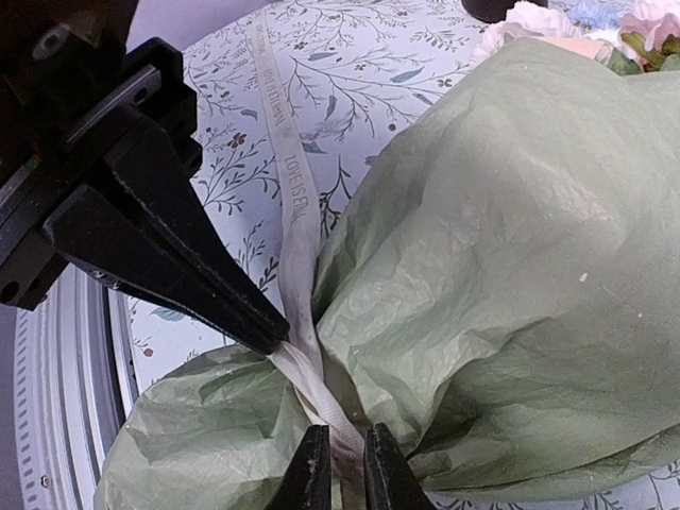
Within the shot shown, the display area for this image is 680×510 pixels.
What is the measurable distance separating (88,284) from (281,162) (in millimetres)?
199

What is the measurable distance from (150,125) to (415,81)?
0.807 ft

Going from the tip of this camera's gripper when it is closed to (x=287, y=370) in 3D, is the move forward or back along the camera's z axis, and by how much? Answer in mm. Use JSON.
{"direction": "forward", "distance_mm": 20}

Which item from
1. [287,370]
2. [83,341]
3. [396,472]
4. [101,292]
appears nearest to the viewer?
[396,472]

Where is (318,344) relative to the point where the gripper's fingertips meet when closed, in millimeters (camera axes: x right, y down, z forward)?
(-9, -21, 29)

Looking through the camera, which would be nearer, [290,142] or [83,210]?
[83,210]

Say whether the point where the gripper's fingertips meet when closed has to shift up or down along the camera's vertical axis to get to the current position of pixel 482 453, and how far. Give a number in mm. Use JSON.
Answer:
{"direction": "down", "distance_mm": 18}

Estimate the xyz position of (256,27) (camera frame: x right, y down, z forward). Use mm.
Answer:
(-125, -330, 449)

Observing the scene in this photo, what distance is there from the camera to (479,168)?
0.368 feet

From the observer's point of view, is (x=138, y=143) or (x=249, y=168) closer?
(x=138, y=143)

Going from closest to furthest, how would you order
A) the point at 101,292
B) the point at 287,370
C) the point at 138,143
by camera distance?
the point at 138,143 → the point at 287,370 → the point at 101,292

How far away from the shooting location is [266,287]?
211 mm

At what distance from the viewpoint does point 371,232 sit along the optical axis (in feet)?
0.450

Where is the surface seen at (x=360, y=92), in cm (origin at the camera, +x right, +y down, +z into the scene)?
(1.6, -13.5, 28.6)

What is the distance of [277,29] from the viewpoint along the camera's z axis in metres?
0.420

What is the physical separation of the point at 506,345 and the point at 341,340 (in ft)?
0.175

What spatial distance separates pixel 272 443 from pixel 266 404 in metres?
0.022

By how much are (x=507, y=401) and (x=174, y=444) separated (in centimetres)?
11.9

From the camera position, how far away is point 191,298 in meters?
0.097

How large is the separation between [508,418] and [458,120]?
112mm

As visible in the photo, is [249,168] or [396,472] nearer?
[396,472]

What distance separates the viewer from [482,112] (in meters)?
0.121

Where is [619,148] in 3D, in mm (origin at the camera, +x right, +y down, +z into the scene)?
(88, -33, 88)

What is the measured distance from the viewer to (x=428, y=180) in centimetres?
12.4

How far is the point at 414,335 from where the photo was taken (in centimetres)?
10.4

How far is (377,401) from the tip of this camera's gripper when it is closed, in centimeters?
1.7

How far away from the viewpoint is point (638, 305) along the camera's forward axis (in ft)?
0.260
